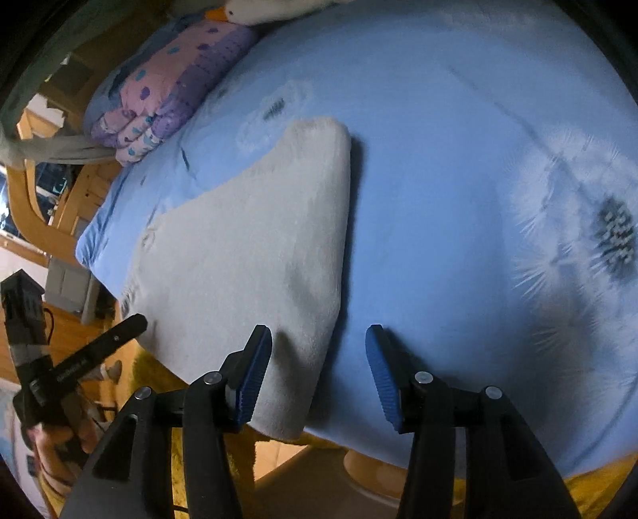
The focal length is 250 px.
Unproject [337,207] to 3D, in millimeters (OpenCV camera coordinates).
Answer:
(11, -36, 146)

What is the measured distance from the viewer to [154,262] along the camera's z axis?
0.811ft

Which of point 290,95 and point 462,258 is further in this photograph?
point 290,95

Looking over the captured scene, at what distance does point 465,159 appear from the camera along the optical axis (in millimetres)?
122

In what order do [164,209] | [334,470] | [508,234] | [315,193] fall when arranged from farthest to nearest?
1. [164,209]
2. [334,470]
3. [315,193]
4. [508,234]

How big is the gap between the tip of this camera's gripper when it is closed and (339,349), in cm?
1.3

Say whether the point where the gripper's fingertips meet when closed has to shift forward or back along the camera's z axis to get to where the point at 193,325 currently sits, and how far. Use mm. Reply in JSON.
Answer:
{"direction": "forward", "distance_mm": 46}

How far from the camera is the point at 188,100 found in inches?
19.02

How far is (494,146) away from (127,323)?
0.311 metres

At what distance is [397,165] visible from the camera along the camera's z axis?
14.8cm

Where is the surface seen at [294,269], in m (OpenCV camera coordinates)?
(-0.014, 0.002, 0.139)

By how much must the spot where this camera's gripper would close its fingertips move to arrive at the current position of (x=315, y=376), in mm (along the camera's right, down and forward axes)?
(-3, 21, -8)

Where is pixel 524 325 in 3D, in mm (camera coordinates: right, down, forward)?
(97, 28, 83)

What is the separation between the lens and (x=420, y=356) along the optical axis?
0.107 m

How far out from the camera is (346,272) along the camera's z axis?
143 millimetres

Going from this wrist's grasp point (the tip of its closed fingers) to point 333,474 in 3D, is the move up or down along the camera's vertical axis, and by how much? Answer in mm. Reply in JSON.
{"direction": "down", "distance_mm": 224}

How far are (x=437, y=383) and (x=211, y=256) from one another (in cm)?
18.4

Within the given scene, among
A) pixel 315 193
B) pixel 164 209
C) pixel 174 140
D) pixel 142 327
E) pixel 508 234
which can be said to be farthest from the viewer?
pixel 174 140

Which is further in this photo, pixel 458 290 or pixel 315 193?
pixel 315 193

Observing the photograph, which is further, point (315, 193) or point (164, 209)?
point (164, 209)

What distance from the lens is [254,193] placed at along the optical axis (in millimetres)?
187

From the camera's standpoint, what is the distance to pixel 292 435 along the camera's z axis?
0.350 feet

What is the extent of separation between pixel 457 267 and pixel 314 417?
11.4 centimetres

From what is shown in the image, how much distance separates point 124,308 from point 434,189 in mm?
368

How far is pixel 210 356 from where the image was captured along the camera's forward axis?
15.6 centimetres

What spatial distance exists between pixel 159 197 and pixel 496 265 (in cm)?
51.6

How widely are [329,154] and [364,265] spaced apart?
0.262 ft
